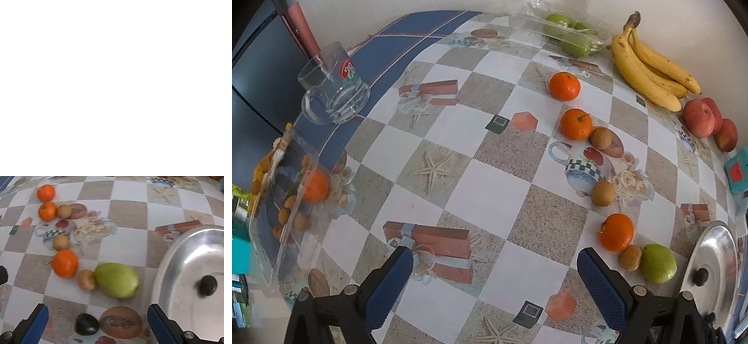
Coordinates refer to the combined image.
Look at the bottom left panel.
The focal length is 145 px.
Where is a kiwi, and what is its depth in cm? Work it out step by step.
Position in the image: (86, 279)
Opposite edges: (83, 270), (88, 291)
Apparent size = sqrt((88 - 83)**2 + (291 - 270)**2) = 22 px
Actual size ~ 2.6 cm
Distance = focal length * actual size / apparent size = 145 * 2.6 / 22 = 17.1 cm
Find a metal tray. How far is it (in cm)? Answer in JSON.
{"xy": [192, 251], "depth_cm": 16.7}
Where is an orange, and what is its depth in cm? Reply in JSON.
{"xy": [65, 263], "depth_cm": 17.3}
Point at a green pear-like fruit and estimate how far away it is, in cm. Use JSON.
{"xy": [116, 280], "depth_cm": 15.0}
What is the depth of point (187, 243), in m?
0.158
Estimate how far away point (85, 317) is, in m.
0.153
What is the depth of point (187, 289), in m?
0.160
